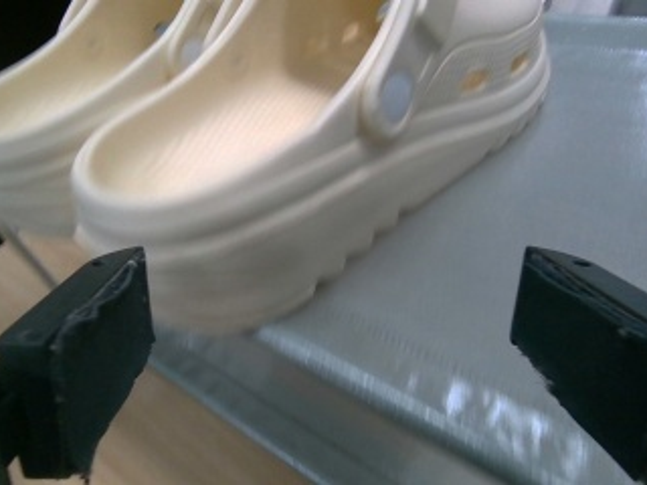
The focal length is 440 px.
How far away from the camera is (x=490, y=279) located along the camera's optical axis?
0.165m

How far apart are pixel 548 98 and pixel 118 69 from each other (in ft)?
0.764

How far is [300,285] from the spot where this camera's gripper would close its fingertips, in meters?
0.050

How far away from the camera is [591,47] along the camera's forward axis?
264mm

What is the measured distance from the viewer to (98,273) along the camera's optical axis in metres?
0.079

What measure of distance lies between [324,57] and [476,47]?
7.8 centimetres

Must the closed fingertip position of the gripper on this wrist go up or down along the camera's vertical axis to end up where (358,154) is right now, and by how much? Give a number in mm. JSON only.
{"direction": "up", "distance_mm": 36}

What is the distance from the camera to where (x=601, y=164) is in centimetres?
20.5

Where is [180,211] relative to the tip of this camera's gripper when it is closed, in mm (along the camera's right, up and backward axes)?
(-44, 16, -17)

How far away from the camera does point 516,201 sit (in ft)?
0.633

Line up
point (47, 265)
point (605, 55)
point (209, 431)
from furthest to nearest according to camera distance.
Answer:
point (47, 265) > point (209, 431) > point (605, 55)

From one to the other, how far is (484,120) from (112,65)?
0.195 meters

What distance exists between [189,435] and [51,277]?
0.755ft

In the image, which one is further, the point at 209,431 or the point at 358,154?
the point at 209,431

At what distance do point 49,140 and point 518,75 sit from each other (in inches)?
8.12

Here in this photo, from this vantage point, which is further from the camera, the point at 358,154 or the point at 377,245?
the point at 377,245

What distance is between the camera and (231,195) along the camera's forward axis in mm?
130

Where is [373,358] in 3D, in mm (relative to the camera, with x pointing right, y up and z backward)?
(16, -38, -145)

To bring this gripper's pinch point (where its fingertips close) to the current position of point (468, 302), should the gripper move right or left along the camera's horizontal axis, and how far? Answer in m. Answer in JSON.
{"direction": "right", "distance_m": 0.050}

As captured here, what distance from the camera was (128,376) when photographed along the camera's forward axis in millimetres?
80

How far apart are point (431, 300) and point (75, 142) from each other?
16.4cm

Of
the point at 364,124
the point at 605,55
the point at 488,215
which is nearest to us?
the point at 364,124

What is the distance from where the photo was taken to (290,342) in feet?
0.501

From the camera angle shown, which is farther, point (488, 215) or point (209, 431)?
point (209, 431)

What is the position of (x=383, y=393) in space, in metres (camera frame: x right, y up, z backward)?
(0.018, -0.046, -0.136)

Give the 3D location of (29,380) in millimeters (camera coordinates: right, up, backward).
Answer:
(-42, -20, -59)

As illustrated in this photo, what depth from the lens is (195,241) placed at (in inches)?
5.28
